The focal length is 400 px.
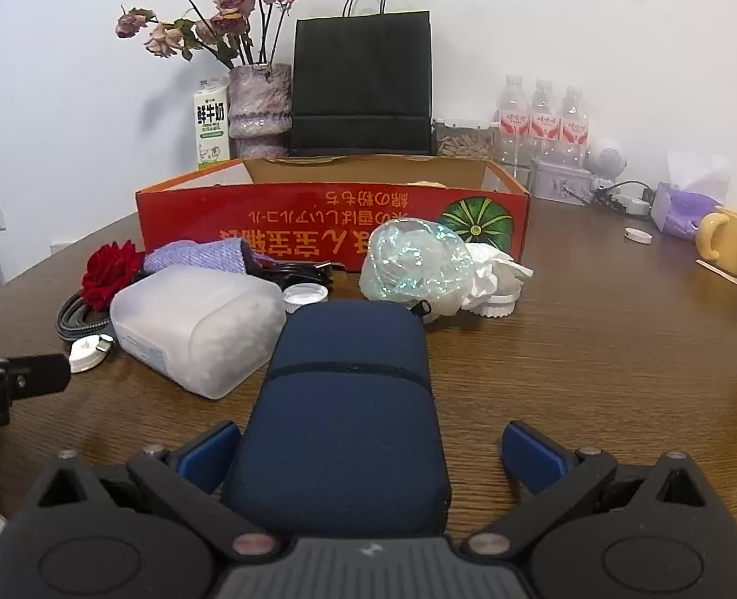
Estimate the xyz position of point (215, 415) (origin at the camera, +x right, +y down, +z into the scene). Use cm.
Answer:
(-7.0, 5.2, 16.9)

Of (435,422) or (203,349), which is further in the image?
(203,349)

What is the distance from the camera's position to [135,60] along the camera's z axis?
778mm

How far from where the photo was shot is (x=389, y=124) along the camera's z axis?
665 millimetres

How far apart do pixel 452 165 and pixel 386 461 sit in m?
0.438

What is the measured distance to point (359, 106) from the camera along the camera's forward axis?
2.176 feet

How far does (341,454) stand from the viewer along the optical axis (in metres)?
0.107

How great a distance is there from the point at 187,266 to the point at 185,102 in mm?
818

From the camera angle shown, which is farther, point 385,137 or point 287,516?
point 385,137

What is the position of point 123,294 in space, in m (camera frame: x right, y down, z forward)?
(-0.138, -0.005, 0.196)

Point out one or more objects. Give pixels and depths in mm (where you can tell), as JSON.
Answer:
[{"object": "yellow mug", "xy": [731, 244]}, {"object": "tissue pack", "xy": [683, 206], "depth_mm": 487}, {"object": "white cap", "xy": [637, 235], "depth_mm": 448}, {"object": "navy case", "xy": [343, 417], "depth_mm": 121}, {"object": "crumpled plastic bag", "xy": [416, 260], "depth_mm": 215}]

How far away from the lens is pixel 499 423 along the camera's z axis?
0.165m

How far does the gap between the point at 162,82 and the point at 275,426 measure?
102.1 cm

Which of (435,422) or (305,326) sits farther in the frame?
(305,326)

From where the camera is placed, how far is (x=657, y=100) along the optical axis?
1.996 ft

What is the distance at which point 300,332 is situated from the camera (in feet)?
0.553

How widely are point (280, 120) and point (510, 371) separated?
678mm

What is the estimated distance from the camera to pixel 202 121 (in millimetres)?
728
